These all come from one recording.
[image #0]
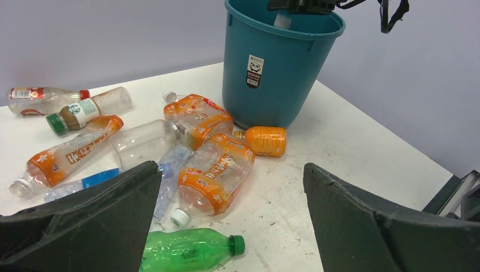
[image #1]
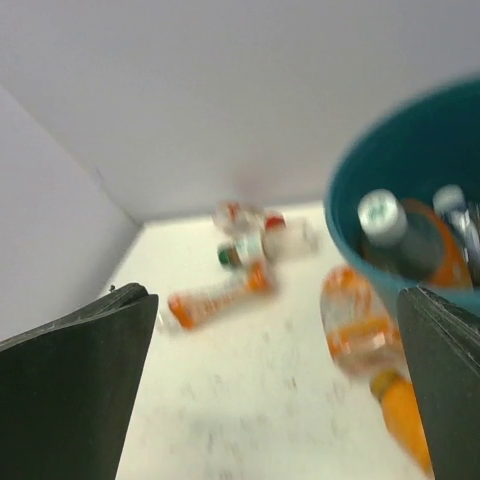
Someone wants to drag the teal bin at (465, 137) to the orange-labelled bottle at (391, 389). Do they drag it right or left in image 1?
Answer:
left
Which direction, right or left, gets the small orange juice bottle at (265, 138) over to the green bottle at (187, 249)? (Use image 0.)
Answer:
left
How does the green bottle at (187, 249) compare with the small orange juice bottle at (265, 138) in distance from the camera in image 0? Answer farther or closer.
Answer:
closer
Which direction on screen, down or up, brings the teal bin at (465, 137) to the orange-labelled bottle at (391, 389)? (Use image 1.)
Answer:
down
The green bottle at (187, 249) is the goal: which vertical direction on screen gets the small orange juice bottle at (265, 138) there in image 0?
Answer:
down
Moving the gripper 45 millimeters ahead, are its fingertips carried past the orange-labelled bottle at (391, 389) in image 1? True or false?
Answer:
false
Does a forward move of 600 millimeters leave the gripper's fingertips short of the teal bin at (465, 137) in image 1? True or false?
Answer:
false
